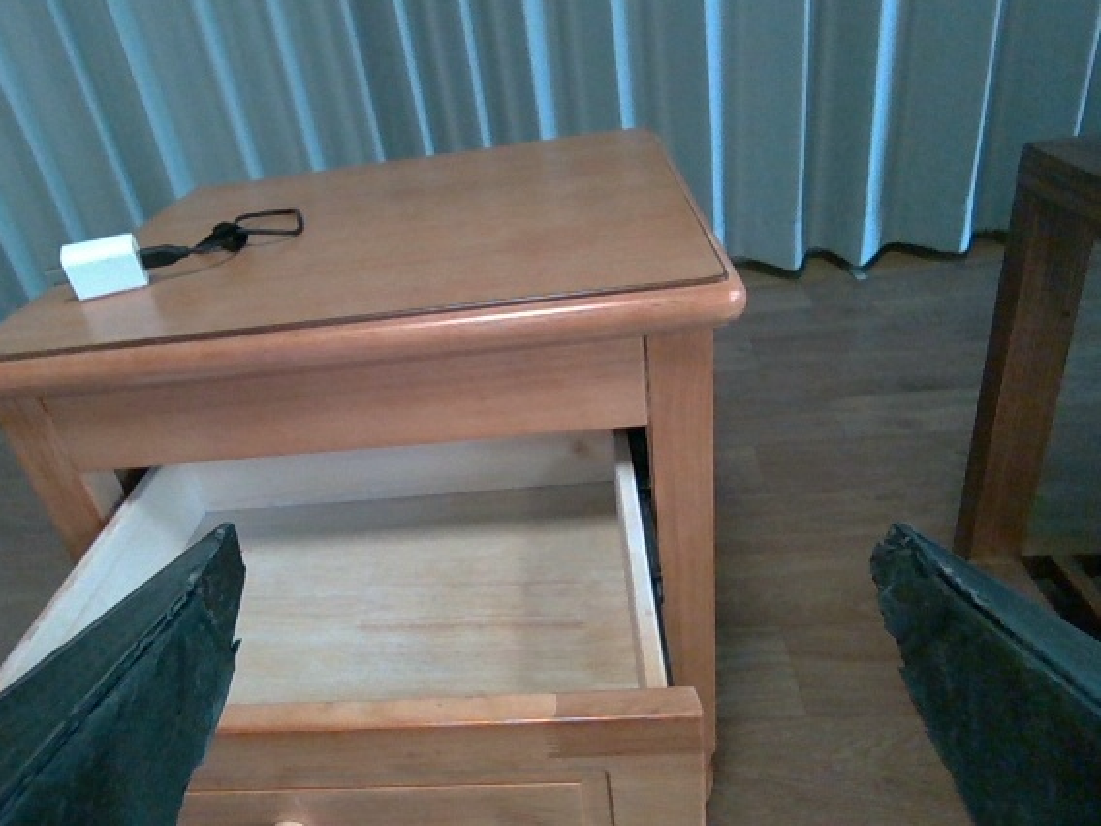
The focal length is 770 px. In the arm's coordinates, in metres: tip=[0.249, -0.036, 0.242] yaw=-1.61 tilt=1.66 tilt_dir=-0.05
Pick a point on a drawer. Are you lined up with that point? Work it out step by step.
Drawer: at (425, 596)
Going straight down, the gripper lands: below the image
Error right in the image: about -0.096 m
Error up in the image: about 0.319 m
Image right, in the arm's axes = (cos(yaw), sin(yaw)) = (cos(-1.61), sin(-1.61)) = (-0.039, -0.999)
Image up, in the arm's axes = (-sin(yaw), cos(yaw)) = (0.999, -0.039)
Move = error right * image right + error up * image up = -0.096 * (-0.039, -0.999) + 0.319 * (0.999, -0.039) = (0.322, 0.083) m
Target = tip + move = (0.249, -0.036) + (0.322, 0.083) = (0.571, 0.047) m
Distance to move = sqrt(0.322^2 + 0.083^2) = 0.333 m
Lined up (within 0.02 m)? 0.333 >= 0.02, so no
